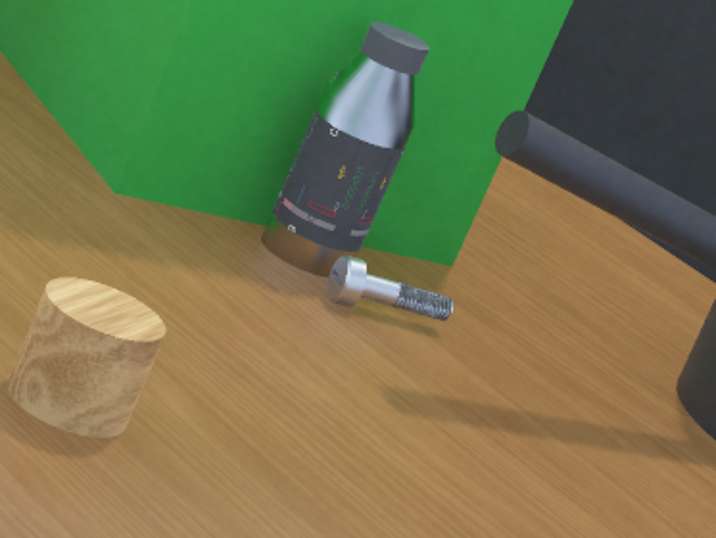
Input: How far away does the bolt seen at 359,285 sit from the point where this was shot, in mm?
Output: The depth is 1093 millimetres.
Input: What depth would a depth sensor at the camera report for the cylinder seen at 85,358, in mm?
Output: The depth is 849 millimetres.
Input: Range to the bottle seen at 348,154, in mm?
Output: About 1110 millimetres from the camera.
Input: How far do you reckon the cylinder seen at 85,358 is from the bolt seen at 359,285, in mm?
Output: Estimated: 264 millimetres.
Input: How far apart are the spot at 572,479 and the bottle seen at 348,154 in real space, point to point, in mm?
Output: About 194 millimetres, straight-line.
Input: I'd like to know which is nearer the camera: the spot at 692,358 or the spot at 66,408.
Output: The spot at 66,408 sits closer.
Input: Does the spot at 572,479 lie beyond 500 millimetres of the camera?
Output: Yes.
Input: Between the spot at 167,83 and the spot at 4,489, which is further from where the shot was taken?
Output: The farther one is the spot at 167,83.
